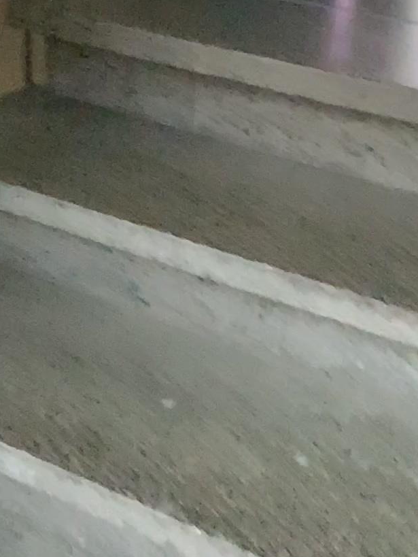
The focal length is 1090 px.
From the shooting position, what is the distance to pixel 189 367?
1.45 meters

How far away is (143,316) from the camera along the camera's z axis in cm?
154

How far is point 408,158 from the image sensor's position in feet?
5.22

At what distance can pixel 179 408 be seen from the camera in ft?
4.50

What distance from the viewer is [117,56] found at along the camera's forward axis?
179 cm

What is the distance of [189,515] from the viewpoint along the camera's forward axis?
1.21 m

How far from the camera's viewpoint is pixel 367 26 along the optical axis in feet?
5.90

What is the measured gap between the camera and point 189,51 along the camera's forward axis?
5.57 ft

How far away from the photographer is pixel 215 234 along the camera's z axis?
4.70 feet
